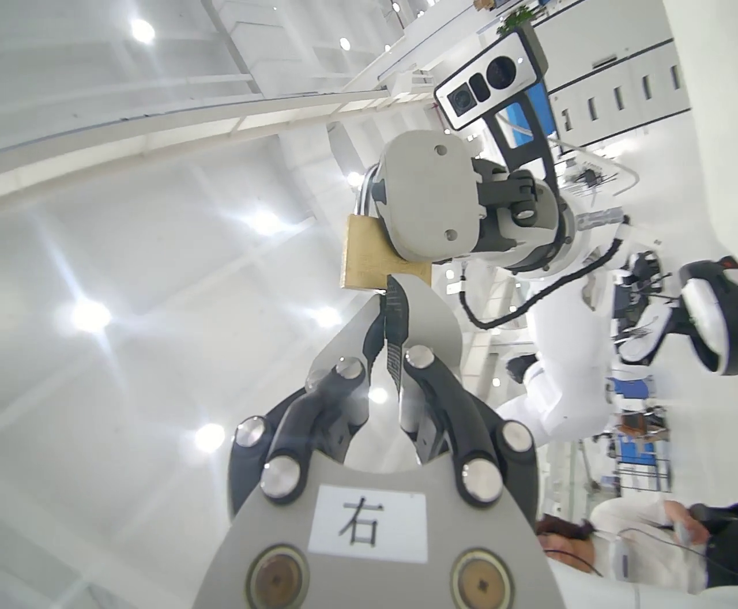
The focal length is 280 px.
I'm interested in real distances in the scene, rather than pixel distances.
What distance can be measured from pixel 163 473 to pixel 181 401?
0.606m

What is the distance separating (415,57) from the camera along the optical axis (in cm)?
414.4

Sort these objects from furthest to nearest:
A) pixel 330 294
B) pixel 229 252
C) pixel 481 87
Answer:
1. pixel 330 294
2. pixel 229 252
3. pixel 481 87

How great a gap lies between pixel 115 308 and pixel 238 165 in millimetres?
1941

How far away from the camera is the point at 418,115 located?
542.8 centimetres

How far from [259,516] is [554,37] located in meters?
2.199

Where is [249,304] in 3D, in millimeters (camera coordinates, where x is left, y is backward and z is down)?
(1301, -3004, 167)

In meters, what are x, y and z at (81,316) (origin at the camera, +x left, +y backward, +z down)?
(2.232, -1.966, 0.217)

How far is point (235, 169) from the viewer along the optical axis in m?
3.051

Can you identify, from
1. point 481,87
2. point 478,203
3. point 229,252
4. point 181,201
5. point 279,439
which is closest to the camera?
point 279,439

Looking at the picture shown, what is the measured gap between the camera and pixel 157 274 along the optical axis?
94.32 inches

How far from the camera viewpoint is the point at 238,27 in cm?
299.3

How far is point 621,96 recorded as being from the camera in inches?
53.87

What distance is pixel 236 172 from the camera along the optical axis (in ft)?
10.028

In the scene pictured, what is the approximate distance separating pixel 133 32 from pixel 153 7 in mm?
411

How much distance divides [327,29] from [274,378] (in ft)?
16.587

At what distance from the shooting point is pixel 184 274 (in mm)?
2562

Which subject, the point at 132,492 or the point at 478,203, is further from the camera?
the point at 132,492

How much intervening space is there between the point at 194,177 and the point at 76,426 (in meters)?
2.367

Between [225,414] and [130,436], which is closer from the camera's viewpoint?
[130,436]

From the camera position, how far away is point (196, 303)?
2604 mm

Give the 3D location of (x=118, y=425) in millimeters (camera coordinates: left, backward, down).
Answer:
(1997, -2024, 1094)

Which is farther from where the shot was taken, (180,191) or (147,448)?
(180,191)
